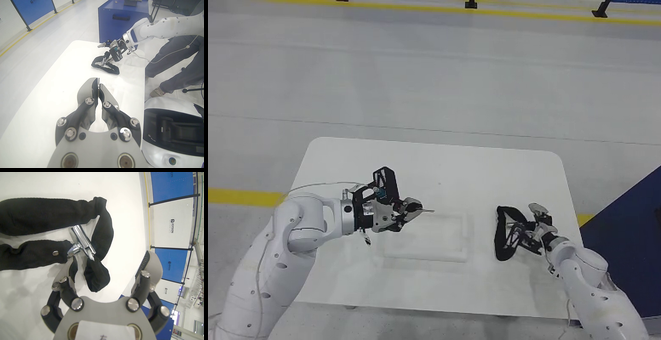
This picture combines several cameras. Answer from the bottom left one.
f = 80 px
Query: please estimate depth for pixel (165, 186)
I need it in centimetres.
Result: 187.3
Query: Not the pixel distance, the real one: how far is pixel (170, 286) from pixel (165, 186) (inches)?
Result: 141.7
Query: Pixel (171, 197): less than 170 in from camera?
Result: yes
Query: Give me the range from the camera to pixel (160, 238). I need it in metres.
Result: 2.562
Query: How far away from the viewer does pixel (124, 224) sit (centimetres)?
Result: 22.6
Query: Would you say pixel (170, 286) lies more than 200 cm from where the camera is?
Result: yes
